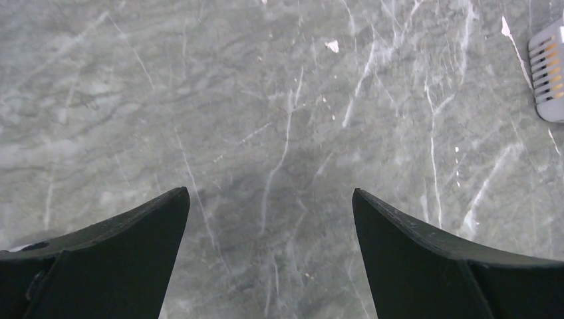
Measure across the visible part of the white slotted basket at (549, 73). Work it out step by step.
Real span ≈ 8.1 cm
Edge pixels: (546, 28), (546, 120)
Apparent span = 120 - 28 = 92 px
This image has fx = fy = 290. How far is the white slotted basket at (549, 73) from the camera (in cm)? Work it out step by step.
Depth = focal length * real span / apparent span = 290 * 8.1 / 92 = 25.5 cm
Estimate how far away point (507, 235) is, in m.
0.237
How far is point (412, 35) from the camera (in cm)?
25.3
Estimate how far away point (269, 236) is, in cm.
20.5
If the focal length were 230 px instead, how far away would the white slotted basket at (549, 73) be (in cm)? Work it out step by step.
Depth = focal length * real span / apparent span = 230 * 8.1 / 92 = 20.2 cm
